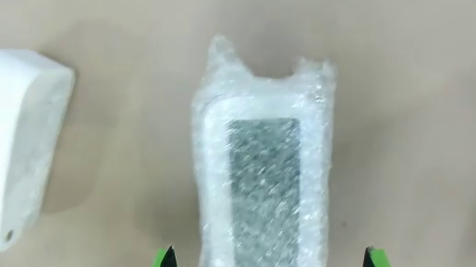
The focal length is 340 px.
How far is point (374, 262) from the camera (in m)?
0.119
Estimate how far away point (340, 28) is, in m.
0.220
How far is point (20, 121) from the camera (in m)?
0.165
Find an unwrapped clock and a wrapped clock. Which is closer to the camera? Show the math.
Unwrapped clock: pixel (6, 148), depth ≈ 16.3 cm
Wrapped clock: pixel (262, 218), depth ≈ 19.7 cm
Depths: 16.3 < 19.7
Closer: unwrapped clock
